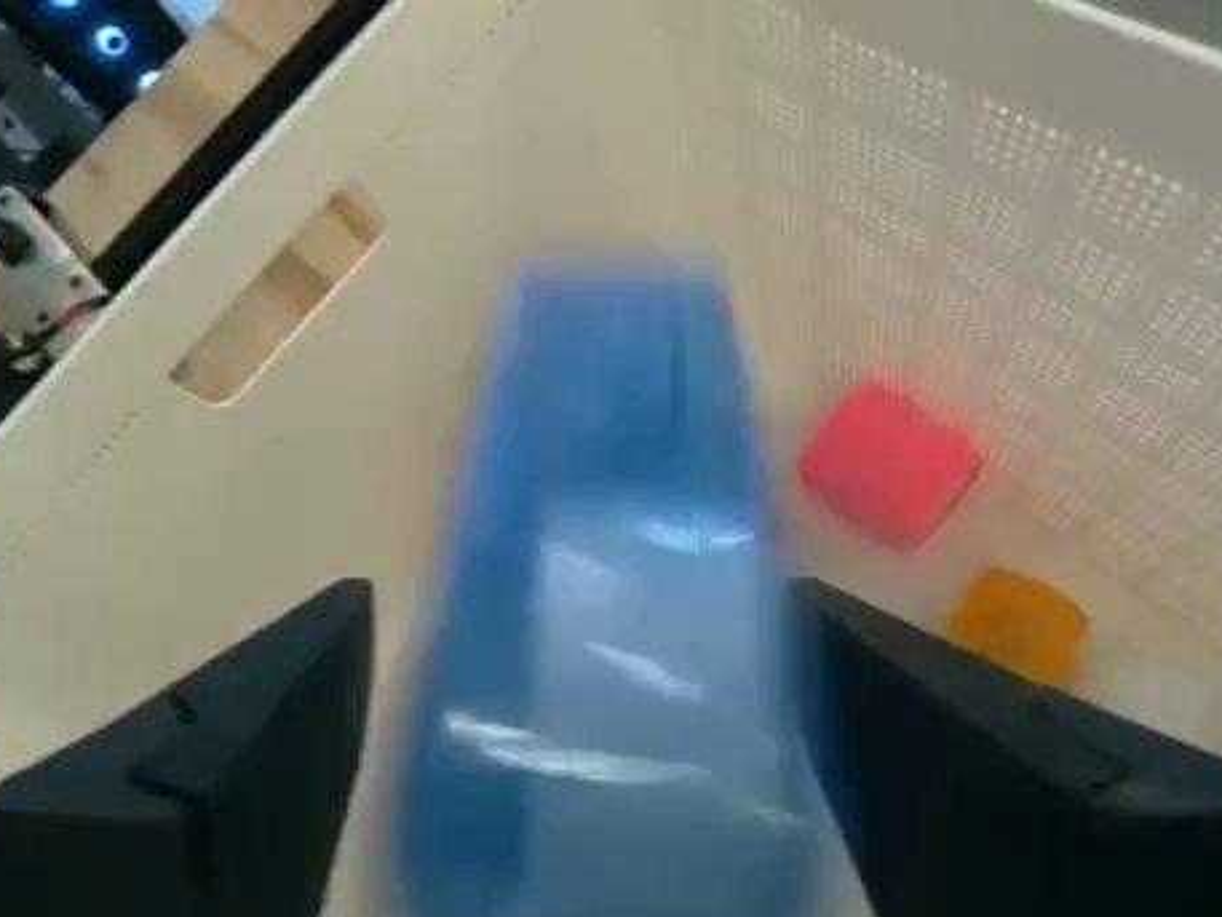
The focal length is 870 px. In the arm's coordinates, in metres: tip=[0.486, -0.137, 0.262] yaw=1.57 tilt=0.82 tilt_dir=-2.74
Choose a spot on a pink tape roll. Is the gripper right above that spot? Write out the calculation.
Pink tape roll: pixel (891, 461)
Going straight down, the gripper lands at: (803, 757)
Offset right in the picture ≈ 0.045 m
Offset up in the picture ≈ 0.100 m
Picture right, in the arm's axes = (cos(yaw), sin(yaw)) = (cos(1.57), sin(1.57)) = (0.001, 1.000)
Picture up, in the arm's axes = (-sin(yaw), cos(yaw)) = (-1.000, 0.001)
Move = offset right × picture right + offset up × picture up = 0.045 × (0.001, 1.000) + 0.100 × (-1.000, 0.001) = (-0.100, 0.045) m
New position = tip + move = (0.486, -0.137) + (-0.100, 0.045) = (0.386, -0.092) m
Distance to move = √((-0.100)² + 0.045²) = 0.110 m
Lined up (within 0.02 m)? 0.110 ≥ 0.02, so no
